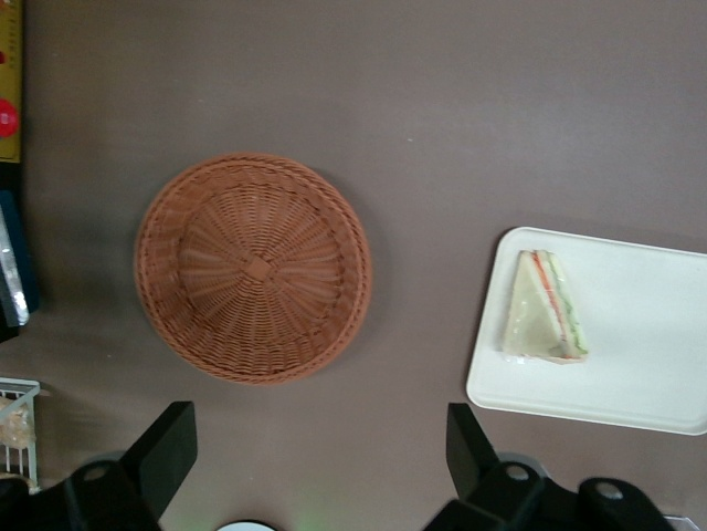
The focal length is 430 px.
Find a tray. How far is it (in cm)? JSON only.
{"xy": [631, 343], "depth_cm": 60.2}
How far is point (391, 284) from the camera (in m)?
0.586
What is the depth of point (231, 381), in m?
0.563
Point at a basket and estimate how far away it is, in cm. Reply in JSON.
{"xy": [255, 270], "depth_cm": 56.9}
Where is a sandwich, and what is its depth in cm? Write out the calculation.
Pixel: (541, 322)
Edge pixels: (543, 358), (555, 257)
Apparent span = √((555 - 543)² + (358 - 257)²) = 102 px
Actual span ≈ 14.1 cm
Depth = focal length · actual span / apparent span = 430 · 14.1 / 102 = 59.4 cm
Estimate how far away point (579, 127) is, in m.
0.538
